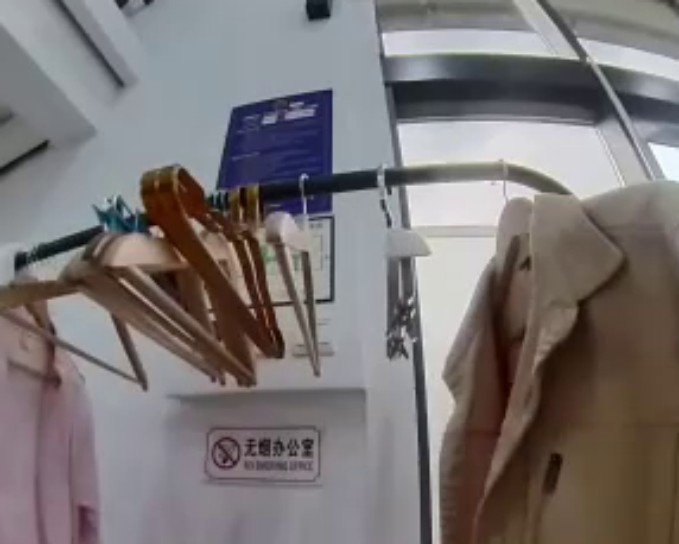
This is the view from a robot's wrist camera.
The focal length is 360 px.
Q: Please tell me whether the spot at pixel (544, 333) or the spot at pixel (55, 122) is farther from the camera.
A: spot at pixel (55, 122)
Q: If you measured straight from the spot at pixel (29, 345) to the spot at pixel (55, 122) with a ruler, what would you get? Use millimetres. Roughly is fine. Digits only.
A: 1223
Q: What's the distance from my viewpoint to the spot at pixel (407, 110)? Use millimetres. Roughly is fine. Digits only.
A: 1530
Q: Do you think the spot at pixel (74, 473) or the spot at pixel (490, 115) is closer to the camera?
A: spot at pixel (74, 473)
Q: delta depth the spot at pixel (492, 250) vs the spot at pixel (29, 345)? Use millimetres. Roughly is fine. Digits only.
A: 638
